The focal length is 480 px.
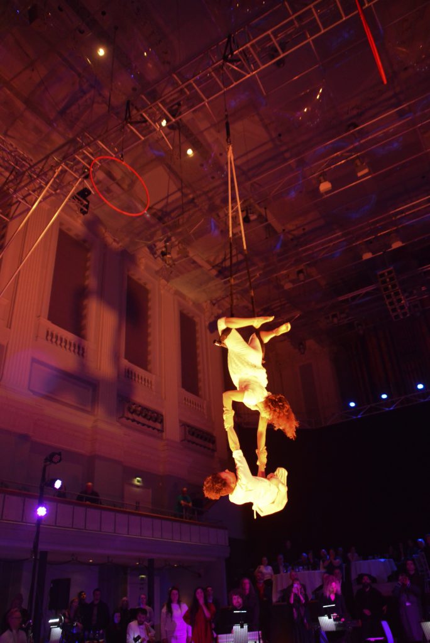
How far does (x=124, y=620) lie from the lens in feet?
26.3

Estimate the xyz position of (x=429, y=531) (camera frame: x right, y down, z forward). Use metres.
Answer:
(5.58, 5.47, 12.47)

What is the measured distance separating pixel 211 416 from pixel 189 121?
8.39 meters

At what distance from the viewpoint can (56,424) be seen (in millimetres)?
10047

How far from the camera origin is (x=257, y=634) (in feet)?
19.6

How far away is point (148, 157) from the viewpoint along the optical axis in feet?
37.1

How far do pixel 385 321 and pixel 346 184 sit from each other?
5.64 m

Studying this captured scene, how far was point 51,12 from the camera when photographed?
337 inches

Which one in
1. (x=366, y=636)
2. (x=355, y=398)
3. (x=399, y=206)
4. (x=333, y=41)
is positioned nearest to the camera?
(x=366, y=636)

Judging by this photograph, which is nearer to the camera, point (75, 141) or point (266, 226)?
point (75, 141)

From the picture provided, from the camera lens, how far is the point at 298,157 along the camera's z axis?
10844mm

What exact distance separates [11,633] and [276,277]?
11364 millimetres

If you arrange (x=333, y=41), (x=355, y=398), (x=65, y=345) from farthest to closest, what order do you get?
(x=355, y=398), (x=65, y=345), (x=333, y=41)

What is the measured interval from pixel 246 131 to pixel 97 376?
663 centimetres

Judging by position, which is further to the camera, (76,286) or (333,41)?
(76,286)

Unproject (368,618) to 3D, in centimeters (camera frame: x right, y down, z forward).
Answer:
(221, 427, 688)

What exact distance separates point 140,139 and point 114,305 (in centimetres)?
440

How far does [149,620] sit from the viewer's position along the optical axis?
25.0 feet

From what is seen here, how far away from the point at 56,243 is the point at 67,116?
2.96 metres

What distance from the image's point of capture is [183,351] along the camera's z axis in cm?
1477

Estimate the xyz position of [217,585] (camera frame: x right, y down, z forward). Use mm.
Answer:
(53, 6397, 11602)

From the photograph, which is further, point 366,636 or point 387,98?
point 387,98

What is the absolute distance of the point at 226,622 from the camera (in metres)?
6.12
